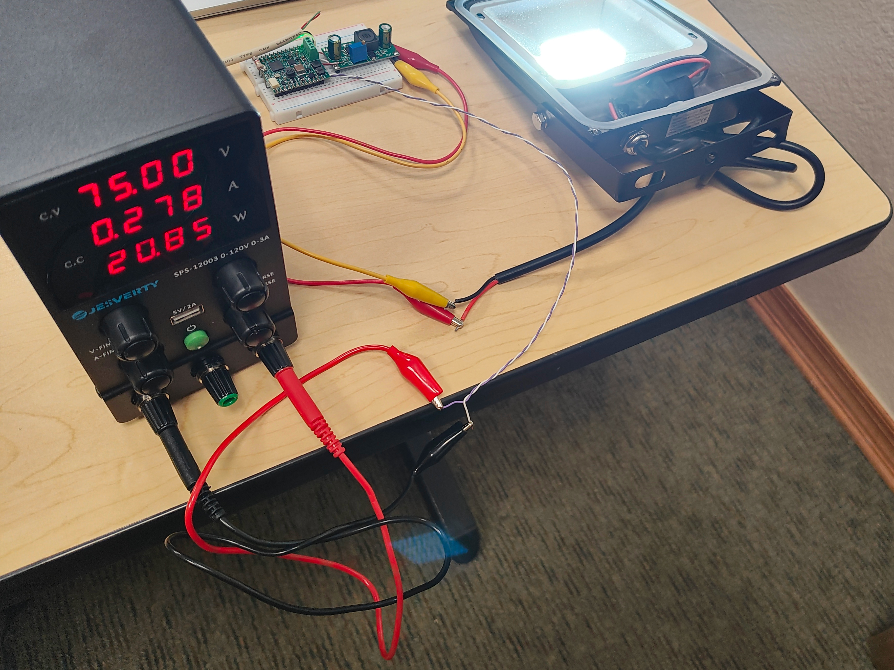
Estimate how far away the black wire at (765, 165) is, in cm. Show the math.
Edge pixels: (734, 192), (817, 156)
Real size ≈ 5.5 cm
Size in pixels = sqrt((817 - 734)^2 + (192 - 156)^2) = 90 px
Focal length ≈ 650 px
Distance from the camera = focal length * real size / size in pixels = 650 * 5.5 / 90 = 39.7 cm
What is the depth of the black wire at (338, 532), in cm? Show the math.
Edge pixels: (165, 546), (466, 550)
Real size ≈ 13.9 cm
Size in pixels = sqrt((466 - 165)^2 + (550 - 546)^2) = 301 px
Distance from the camera = focal length * real size / size in pixels = 650 * 13.9 / 301 = 30.0 cm
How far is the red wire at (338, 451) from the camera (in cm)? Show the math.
Edge pixels: (195, 480), (403, 607)
Real size ≈ 11.7 cm
Size in pixels = sqrt((403 - 195)^2 + (607 - 480)^2) = 244 px
Distance from the camera = focal length * real size / size in pixels = 650 * 11.7 / 244 = 31.2 cm
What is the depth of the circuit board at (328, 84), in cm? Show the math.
Edge pixels: (257, 95), (389, 57)
Real size ≈ 8.3 cm
Size in pixels = sqrt((389 - 257)^2 + (95 - 57)^2) = 137 px
Distance from the camera = focal length * real size / size in pixels = 650 * 8.3 / 137 = 39.4 cm
